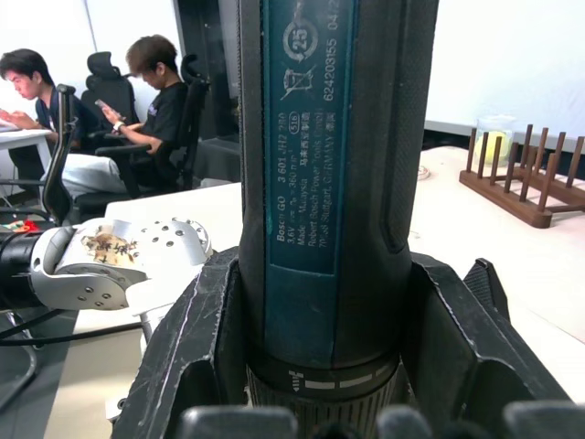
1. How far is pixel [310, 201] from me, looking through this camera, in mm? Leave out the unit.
62
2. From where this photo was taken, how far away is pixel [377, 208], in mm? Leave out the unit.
63
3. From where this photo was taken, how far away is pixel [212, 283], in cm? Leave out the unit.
7.1
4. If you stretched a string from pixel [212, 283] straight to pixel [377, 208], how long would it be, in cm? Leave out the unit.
3.5
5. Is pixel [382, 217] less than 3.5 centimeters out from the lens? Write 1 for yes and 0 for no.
0
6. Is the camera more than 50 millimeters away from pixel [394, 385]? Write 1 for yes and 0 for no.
1
